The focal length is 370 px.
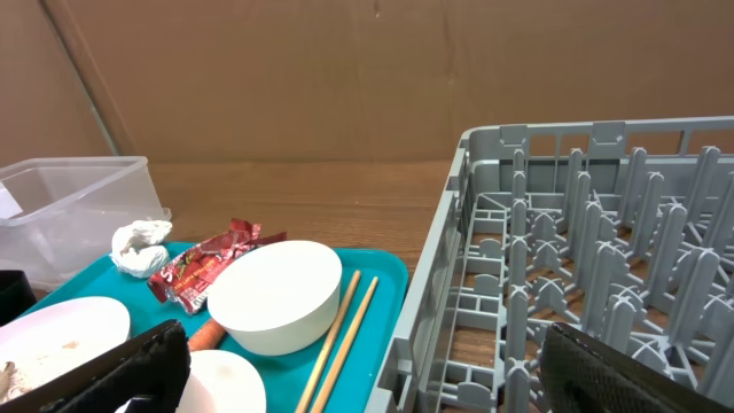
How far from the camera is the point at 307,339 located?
305 mm

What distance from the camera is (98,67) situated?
32.04 inches

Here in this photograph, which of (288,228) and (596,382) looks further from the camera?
(288,228)

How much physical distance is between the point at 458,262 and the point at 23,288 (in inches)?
19.00

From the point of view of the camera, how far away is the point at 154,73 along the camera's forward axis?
2.507 feet

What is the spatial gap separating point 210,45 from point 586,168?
0.649 metres

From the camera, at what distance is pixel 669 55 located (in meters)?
0.461

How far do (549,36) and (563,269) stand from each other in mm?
334

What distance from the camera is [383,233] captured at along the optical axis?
46.4 cm

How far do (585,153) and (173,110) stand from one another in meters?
0.772

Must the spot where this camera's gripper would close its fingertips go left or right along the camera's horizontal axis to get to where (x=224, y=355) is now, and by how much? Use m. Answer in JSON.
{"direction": "left", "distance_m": 0.100}

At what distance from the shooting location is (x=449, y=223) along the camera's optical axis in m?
0.290

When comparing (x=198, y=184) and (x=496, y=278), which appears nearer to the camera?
(x=496, y=278)

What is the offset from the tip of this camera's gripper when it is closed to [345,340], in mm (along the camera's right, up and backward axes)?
(-15, -79, -219)

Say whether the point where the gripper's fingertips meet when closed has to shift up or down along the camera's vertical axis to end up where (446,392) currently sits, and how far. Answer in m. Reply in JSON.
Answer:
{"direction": "down", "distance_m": 0.093}

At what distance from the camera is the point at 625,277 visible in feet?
1.019

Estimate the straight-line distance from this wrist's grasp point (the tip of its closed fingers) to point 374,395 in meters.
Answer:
0.083

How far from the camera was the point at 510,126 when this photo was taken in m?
0.426

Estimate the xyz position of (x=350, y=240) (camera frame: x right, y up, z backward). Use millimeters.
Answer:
(-17, -44, -463)

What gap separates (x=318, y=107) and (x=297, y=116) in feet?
0.161

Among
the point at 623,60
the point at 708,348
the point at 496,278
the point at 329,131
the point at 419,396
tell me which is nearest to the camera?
the point at 419,396

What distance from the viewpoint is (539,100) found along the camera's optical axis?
53.7 centimetres

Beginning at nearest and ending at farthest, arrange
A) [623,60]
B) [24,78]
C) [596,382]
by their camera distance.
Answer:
[596,382] → [623,60] → [24,78]

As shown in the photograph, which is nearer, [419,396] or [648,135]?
[419,396]

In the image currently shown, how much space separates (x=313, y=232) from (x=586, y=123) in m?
0.344

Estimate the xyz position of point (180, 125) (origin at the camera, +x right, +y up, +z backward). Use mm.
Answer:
(-401, 173, -810)

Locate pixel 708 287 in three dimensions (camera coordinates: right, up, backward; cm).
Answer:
(20.7, -5.0, -22.2)
